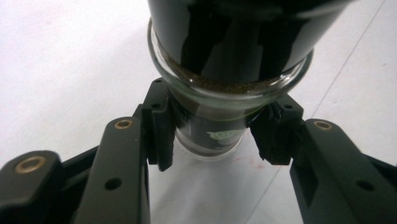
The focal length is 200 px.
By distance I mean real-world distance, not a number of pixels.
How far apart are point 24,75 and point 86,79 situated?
0.045m

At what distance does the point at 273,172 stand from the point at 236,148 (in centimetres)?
2.7

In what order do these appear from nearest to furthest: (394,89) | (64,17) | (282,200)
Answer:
(282,200), (394,89), (64,17)

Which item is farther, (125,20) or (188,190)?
(125,20)

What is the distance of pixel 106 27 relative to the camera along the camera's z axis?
6.58 inches

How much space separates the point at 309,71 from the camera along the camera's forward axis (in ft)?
0.505

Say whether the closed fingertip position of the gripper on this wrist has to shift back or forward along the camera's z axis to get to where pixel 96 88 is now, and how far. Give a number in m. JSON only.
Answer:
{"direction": "forward", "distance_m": 0.037}

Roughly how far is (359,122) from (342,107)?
0.014m

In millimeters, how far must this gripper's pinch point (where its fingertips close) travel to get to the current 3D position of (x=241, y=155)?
44

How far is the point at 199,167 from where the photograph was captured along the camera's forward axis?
12.5 cm

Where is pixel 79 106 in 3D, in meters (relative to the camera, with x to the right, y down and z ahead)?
(-0.082, -0.004, 0.139)

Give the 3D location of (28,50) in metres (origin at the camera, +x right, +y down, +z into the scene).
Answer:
(-0.132, -0.048, 0.156)

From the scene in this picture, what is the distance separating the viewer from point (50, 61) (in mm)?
153

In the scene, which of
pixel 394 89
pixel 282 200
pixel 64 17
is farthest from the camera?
pixel 64 17

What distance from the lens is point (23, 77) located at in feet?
0.480

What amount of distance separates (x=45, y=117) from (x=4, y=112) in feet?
0.090

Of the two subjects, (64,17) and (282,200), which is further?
(64,17)

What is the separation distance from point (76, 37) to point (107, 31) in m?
0.025

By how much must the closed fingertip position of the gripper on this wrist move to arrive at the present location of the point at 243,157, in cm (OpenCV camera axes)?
(2.3, 3.3, 2.0)

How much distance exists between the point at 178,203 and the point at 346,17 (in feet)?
0.673

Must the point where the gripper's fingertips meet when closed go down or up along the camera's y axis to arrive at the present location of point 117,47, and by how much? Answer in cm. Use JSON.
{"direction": "up", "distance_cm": 4.7}

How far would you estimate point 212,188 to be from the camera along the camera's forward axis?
12.0cm

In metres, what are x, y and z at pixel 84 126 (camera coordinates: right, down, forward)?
(-0.075, 0.009, 0.133)

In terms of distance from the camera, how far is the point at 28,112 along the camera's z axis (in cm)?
13.6

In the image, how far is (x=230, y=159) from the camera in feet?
0.418

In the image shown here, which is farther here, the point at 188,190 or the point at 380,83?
the point at 380,83

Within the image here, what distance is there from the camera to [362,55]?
0.527 ft
